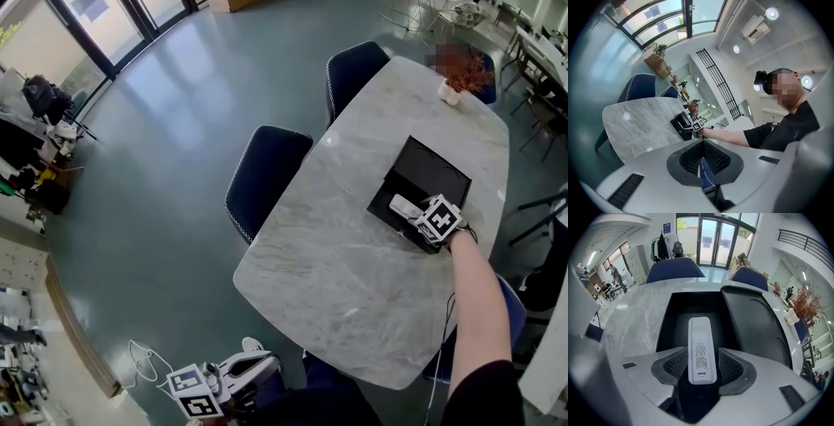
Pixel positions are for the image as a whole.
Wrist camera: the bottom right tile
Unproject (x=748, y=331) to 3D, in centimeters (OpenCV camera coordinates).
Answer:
(7.8, 2.4, 8.9)

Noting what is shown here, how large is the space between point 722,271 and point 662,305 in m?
3.676

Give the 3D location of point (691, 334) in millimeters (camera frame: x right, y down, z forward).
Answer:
(-18, 32, 116)

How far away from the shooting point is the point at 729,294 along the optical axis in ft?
0.435

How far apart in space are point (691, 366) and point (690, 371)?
0.018 m

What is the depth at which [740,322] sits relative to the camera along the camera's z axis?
9.6 cm

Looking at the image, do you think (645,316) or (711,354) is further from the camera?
(645,316)

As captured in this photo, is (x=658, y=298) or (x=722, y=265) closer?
(x=658, y=298)

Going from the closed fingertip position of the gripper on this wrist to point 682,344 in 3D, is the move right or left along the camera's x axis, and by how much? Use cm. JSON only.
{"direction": "left", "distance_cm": 3.5}

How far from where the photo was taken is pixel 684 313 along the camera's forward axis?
6.74 inches

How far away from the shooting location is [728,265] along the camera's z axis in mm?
2617

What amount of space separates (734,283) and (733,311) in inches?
12.73

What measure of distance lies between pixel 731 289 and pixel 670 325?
16.4 cm

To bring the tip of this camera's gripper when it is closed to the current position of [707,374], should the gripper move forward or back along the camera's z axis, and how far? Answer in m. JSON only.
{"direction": "back", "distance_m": 0.027}

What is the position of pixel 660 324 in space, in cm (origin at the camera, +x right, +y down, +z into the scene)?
(-11.6, 2.0, 15.8)

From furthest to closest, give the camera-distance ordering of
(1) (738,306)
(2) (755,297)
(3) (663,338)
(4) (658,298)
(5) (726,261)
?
(5) (726,261) → (4) (658,298) → (2) (755,297) → (1) (738,306) → (3) (663,338)

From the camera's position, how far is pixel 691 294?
5.88 inches

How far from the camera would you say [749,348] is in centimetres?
7.5

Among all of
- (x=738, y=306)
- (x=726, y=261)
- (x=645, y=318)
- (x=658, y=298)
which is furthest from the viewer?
(x=726, y=261)

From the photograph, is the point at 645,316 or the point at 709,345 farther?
the point at 645,316

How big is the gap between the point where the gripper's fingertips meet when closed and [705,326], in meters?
0.043

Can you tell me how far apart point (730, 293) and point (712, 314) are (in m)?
0.074

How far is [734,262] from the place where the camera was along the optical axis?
2.158m

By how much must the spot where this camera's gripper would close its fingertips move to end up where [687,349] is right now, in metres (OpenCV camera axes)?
(-0.019, 0.008, 0.002)

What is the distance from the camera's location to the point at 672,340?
0.128 metres

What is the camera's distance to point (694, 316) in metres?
0.168
